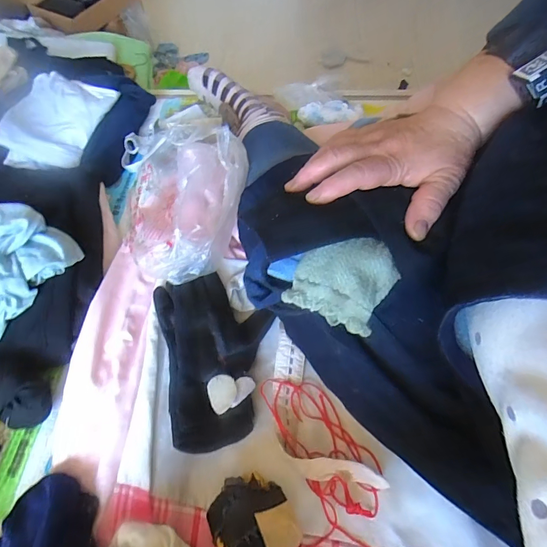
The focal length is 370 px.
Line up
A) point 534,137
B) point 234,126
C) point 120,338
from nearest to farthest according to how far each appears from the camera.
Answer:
point 534,137 < point 120,338 < point 234,126

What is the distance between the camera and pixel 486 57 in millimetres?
320

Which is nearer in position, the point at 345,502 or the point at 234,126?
the point at 345,502

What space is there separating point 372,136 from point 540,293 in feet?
0.674

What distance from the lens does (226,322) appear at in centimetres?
49.2

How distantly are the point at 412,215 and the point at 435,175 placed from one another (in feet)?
0.132

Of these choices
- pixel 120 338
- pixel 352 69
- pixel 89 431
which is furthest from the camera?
pixel 352 69

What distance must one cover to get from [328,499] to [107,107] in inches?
27.51

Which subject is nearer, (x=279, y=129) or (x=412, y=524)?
(x=412, y=524)

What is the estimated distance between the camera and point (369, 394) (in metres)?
0.373

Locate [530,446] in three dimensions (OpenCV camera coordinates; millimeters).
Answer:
(119, 79, 194)

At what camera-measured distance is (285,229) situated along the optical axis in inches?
11.48

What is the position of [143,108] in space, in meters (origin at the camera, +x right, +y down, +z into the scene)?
(-0.270, -0.342, 0.710)

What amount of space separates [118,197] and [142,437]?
1.355ft

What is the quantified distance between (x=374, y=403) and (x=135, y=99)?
676mm

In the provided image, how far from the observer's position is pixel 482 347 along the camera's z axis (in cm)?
23.4

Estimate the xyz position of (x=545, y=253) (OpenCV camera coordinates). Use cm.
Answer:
(13.7, -1.2, 19.9)

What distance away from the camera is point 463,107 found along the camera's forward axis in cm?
32.3

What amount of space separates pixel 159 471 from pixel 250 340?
177 millimetres

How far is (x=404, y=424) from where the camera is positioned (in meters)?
0.359

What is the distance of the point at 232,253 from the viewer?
22.10 inches

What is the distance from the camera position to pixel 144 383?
0.448 metres

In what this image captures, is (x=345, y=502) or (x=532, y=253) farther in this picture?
(x=345, y=502)
